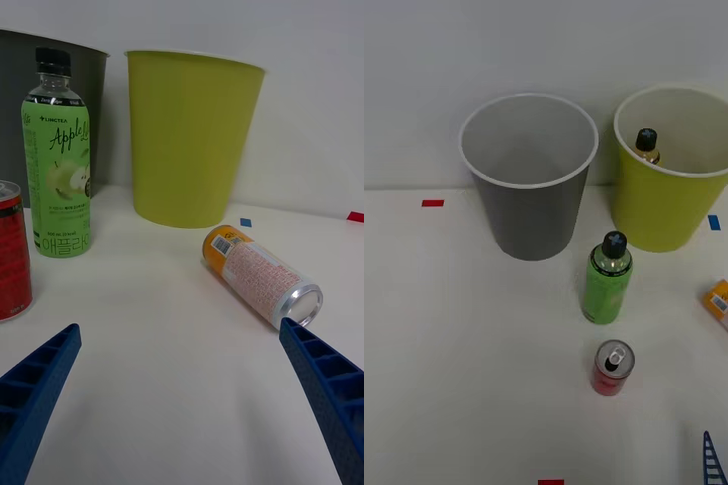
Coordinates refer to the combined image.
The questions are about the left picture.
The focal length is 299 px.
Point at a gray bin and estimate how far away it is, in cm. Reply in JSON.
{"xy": [15, 114], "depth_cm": 38.9}
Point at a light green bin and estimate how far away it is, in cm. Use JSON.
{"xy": [190, 144], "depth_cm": 39.8}
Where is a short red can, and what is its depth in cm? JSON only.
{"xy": [11, 258], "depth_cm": 22.1}
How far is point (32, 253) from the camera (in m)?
0.340
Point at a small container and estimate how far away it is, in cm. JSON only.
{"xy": [258, 277], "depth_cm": 27.4}
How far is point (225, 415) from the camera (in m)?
0.193
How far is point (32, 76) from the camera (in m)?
0.369
